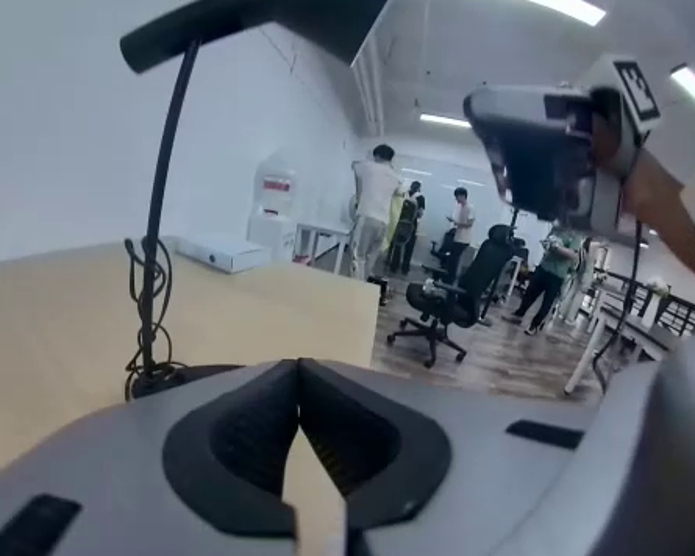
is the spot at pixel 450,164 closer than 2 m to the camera Nope
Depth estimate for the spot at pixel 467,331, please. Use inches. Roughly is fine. Approx. 103 in
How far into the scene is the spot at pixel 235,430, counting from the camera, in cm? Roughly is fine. Approx. 7 cm
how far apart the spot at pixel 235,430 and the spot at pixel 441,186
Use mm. Approx. 5353 mm
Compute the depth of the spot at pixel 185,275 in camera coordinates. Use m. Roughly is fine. Approx. 0.61 m
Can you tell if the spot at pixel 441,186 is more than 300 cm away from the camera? Yep
